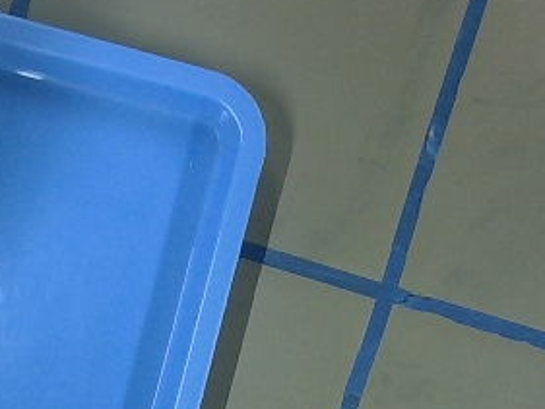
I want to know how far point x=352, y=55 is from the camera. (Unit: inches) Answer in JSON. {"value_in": 20.6}
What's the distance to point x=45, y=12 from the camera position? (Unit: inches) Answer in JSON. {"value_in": 20.3}
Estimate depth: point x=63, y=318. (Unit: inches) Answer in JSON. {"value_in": 20.1}
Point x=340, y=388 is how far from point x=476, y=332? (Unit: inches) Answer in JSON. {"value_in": 3.4}
